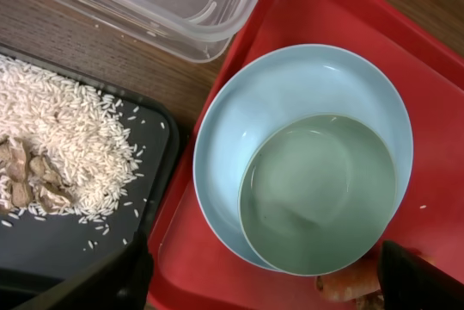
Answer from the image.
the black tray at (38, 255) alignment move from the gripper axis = 171 millimetres to the left, 87 millimetres down.
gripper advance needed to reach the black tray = 83 millimetres.
